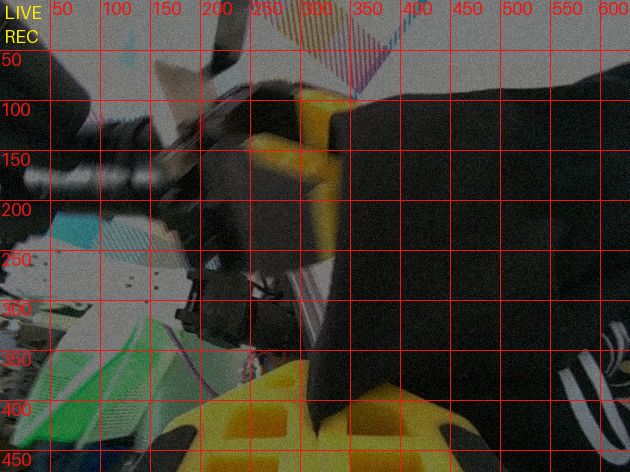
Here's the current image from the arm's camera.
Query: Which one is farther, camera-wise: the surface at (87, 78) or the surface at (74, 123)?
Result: surface at (87, 78)
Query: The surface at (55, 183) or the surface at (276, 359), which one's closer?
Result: surface at (55, 183)
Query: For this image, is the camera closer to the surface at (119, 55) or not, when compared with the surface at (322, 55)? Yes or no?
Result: Yes
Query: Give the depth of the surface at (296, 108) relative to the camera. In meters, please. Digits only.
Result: 0.209
